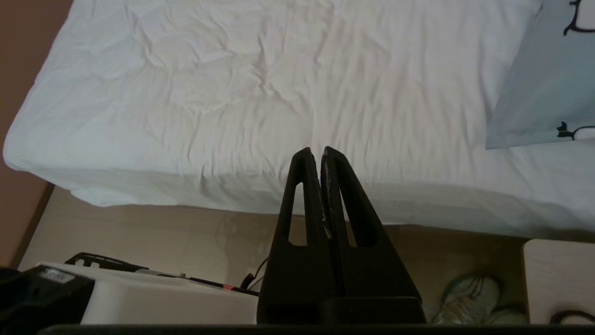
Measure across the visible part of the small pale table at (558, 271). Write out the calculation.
Real span ≈ 9.5 cm
Edge pixels: (558, 241), (558, 311)
Span in the image = 311 - 241 = 70 px
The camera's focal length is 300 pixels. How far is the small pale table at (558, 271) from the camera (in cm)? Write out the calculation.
Distance = focal length * real span / span in the image = 300 * 9.5 / 70 = 40.7 cm
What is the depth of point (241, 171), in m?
0.638
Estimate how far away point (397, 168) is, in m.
0.499
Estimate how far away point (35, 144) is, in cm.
100.0
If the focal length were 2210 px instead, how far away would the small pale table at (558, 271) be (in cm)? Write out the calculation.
Distance = focal length * real span / span in the image = 2210 * 9.5 / 70 = 299.9 cm
